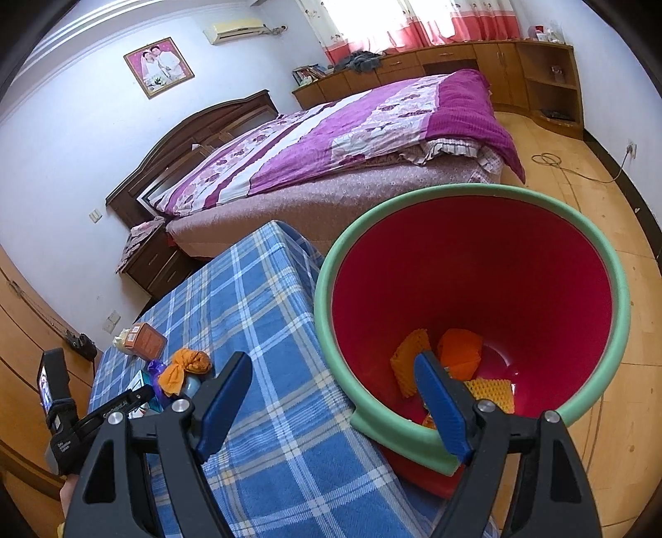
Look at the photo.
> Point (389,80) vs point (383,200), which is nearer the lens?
point (383,200)
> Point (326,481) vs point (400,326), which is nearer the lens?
point (326,481)
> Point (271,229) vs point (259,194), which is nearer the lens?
point (271,229)
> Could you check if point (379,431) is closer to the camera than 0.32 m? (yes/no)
Yes
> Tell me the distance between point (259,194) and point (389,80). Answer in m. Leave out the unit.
2.385
